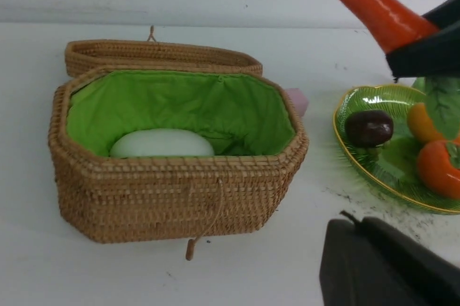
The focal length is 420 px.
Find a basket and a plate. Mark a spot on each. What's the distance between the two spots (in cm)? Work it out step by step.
Basket: at (168, 55), depth ≈ 66.5 cm
Plate: at (388, 170), depth ≈ 61.4 cm
Offset across the image ≈ 36.4 cm
Depth offset = 66.5 - 61.4 = 5.1 cm
Distance = √(offset across the image² + depth offset²) = √(36.4² + 5.1²) = 36.8 cm
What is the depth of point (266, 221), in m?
0.486
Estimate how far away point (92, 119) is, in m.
0.503
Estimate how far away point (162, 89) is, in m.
0.521
